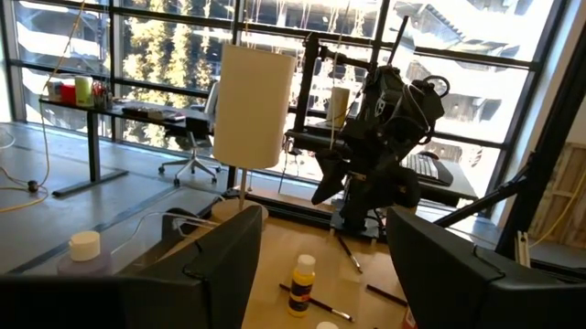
(1) alignment move for the white cap at x=84, y=241 (centimeters)? Answer in JSON. Positive means right and up.
Solution: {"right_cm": -23.5, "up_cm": -12.5}
(2) Determine, in the wrist camera frame, whether the TCP must shift up or down to point straight at the yellow bottle. Answer in JSON.
Solution: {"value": "down"}
(3) Where along the depth axis is the white cap at x=84, y=241, counting from the camera (centimeters)? Answer in JSON.
Solution: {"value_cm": 31.1}
(4) camera to the yellow bottle distance pls
Use centimeters. Answer in JSON.
Solution: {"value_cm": 46.0}
